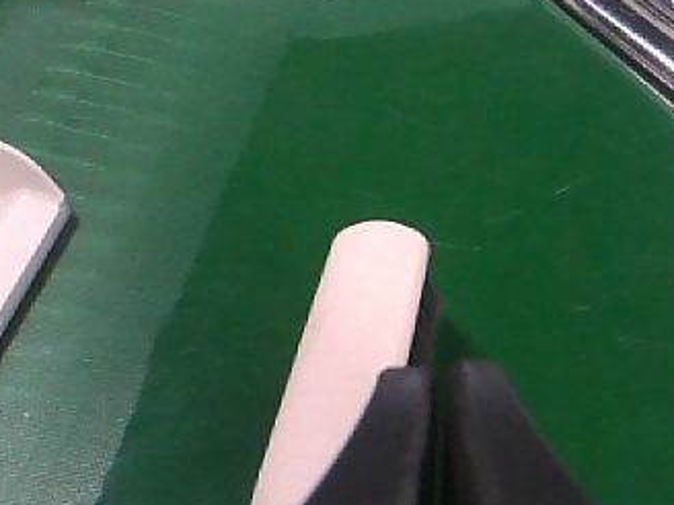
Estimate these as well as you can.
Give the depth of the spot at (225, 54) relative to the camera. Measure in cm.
about 54.2 cm
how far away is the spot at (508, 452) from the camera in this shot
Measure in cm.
about 9.9 cm
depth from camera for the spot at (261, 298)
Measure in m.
about 0.434 m
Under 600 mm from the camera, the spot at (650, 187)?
yes
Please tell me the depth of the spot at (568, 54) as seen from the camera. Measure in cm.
about 53.6 cm
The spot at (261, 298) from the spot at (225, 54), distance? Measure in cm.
about 16.7 cm
